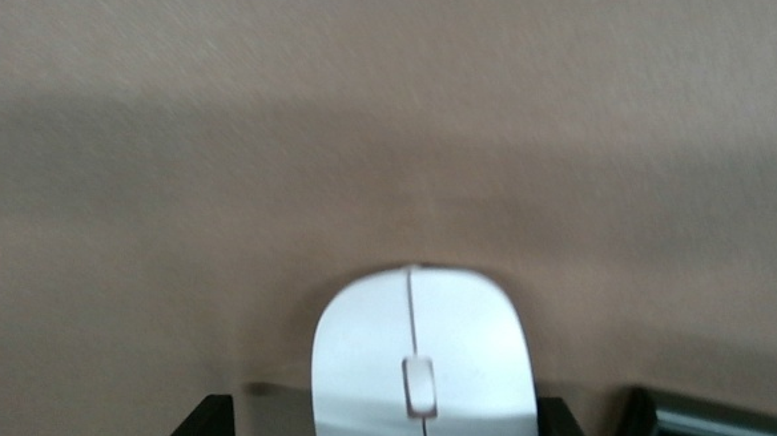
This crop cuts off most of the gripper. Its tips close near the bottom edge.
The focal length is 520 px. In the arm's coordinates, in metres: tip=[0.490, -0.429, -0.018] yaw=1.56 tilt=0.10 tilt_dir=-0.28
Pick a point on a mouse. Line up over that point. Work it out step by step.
Mouse: pixel (425, 414)
Spot straight below the gripper: (385, 427)
Error right in the picture ≈ 0.014 m
Error up in the picture ≈ 0.025 m
Picture right, in the arm's axes = (cos(yaw), sin(yaw)) = (cos(1.56), sin(1.56)) = (0.011, 1.000)
Picture up, in the arm's axes = (-sin(yaw), cos(yaw)) = (-1.000, 0.011)
Move = error right × picture right + error up × picture up = 0.014 × (0.011, 1.000) + 0.025 × (-1.000, 0.011) = (-0.025, 0.014) m
Target = tip + move = (0.490, -0.429) + (-0.025, 0.014) = (0.465, -0.415) m
Distance to move = √((-0.025)² + 0.014²) = 0.029 m
Lined up before the move (within 0.02 m)? 0.029 ≥ 0.02, so no
